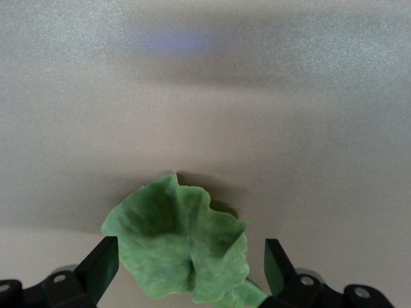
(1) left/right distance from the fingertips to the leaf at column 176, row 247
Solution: 0.9 cm left
